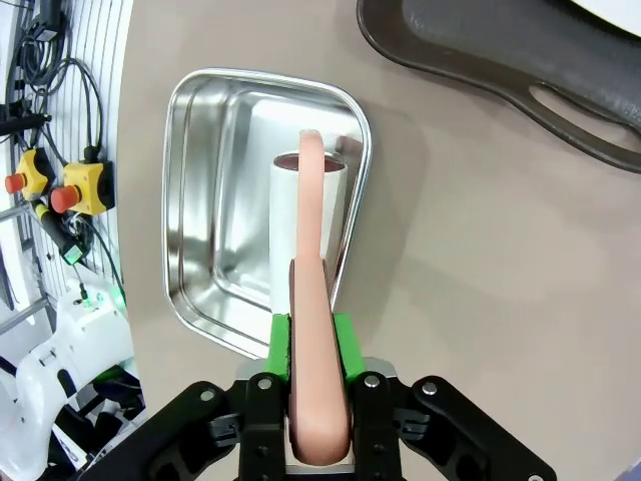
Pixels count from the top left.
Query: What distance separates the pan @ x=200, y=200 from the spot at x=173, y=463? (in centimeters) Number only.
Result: 20.3
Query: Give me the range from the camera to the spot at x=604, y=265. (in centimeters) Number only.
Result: 19.0
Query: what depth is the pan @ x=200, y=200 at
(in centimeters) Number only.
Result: 26.0
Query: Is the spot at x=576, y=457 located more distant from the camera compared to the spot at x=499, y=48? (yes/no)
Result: yes
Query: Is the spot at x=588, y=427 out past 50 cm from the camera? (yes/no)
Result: no
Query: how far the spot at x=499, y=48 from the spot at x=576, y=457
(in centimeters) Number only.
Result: 35.5
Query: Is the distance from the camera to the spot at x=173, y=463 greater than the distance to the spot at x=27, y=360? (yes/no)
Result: no
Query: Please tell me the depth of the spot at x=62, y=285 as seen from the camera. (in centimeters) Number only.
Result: 71.3
